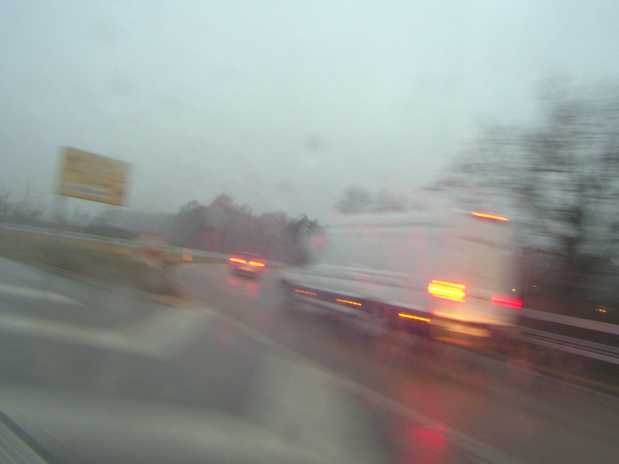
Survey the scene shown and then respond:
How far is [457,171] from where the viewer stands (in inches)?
577

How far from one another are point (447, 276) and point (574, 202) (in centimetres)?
1034

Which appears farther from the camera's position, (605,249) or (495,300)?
(605,249)

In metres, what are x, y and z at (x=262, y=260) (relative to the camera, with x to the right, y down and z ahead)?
(-2.76, 1.60, 22.73)

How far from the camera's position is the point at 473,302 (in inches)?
246

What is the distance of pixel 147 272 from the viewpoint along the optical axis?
37.9 feet

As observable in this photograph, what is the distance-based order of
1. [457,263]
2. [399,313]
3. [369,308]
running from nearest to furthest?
1. [457,263]
2. [399,313]
3. [369,308]

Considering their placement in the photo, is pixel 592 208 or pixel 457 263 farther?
pixel 592 208

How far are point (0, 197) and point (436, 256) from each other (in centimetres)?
1664

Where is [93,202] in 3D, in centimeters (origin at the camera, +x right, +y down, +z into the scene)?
(-839, -112, 1522)

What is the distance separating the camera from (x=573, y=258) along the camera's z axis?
1535 centimetres

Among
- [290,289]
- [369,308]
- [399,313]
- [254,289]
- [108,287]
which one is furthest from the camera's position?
[254,289]

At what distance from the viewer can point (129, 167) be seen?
1613 centimetres

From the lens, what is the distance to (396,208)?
25.6 ft

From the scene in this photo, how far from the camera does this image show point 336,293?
899 cm

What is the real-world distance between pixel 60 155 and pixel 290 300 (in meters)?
10.3

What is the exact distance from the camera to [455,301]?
20.6 ft

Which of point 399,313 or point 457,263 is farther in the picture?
point 399,313

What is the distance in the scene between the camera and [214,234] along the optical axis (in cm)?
1022

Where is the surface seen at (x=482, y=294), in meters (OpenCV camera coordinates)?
(2.94, 1.03, 6.34)

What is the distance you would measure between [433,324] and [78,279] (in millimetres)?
8556

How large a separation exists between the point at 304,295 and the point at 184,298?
2.94 metres

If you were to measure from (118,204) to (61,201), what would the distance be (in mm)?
1966
